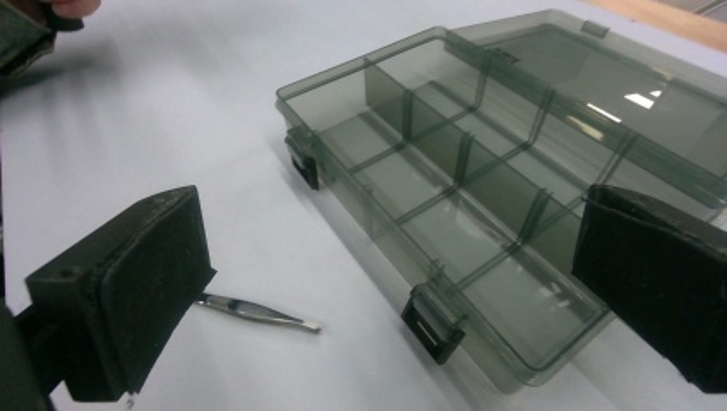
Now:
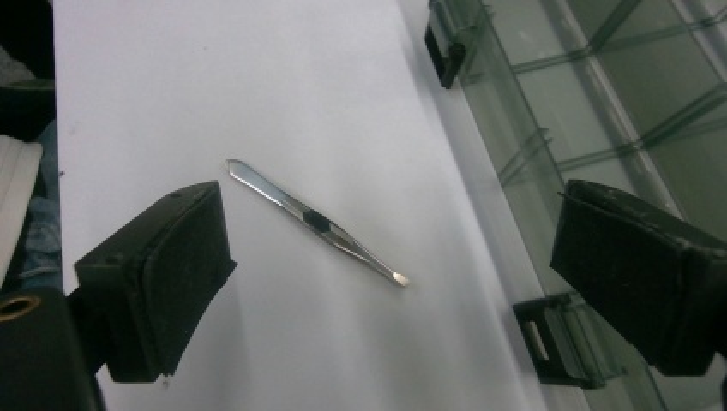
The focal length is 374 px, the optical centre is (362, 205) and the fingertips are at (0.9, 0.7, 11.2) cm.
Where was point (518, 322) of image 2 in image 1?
[409, 327]
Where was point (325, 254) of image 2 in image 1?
[249, 330]
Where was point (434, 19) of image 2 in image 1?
[290, 148]
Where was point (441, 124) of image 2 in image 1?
[319, 213]
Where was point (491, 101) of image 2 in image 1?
[344, 191]
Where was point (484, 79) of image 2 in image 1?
[336, 179]
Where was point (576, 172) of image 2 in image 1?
[412, 220]
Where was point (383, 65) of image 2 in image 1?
[269, 189]
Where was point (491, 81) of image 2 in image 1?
[339, 179]
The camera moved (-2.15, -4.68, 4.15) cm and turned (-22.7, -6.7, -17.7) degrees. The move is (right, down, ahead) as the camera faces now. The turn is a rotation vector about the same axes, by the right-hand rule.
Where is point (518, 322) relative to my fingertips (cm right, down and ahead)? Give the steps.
Match in image 1: (409, 327)
Lens distortion: small
With the camera's turn undone = (409, 327) rotated by (22.7, 6.7, 17.7) degrees = (435, 192)
Disparity in y = 192 - 322 = -130 px
Pixels from centre = 192 - 205 = -13 px
Depth = (focal length · move down - pixels from centre · move ahead) / disparity = (374 · (-4.68) - (-13) · 4.15) / (-130) = (-1750.32 - (-53.95)) / (-130) = -1696.37 / (-130) = 13.0 cm
Right of the camera = (x - centre x) · depth / focal length = (518 - 362) · 13.0 / 374 = 5.4 cm
Down from the camera = (y - centre y) · depth / focal length = (322 - 205) · 13.0 / 374 = 4.1 cm
From the fingertips = (right, down, depth) - fingertips = (5.4, 4.1, 13.0) - (0.9, 0.7, 11.2) = (4.5, 3.4, 1.8) cm
Between the fingers? no
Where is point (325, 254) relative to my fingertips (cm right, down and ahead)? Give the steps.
Match in image 1: (249, 330)
Lens distortion: small
With the camera's turn undone = (249, 330) rotated by (22.7, 6.7, 17.7) degrees = (290, 147)
Disparity in y = 147 - 254 = -107 px
Pixels from centre = 147 - 205 = -58 px
Depth = (focal length · move down - pixels from centre · move ahead) / disparity = (374 · (-4.68) - (-58) · 4.15) / (-107) = (-1750.32 - (-240.7)) / (-107) = -1509.62 / (-107) = 14.1 cm
Right of the camera = (x - centre x) · depth / focal length = (325 - 362) · 14.1 / 374 = -1.4 cm
Down from the camera = (y - centre y) · depth / focal length = (254 - 205) · 14.1 / 374 = 1.8 cm
From the fingertips = (right, down, depth) - fingertips = (-1.4, 1.8, 14.1) - (0.9, 0.7, 11.2) = (-2.3, 1.1, 2.9) cm
Between the fingers? no
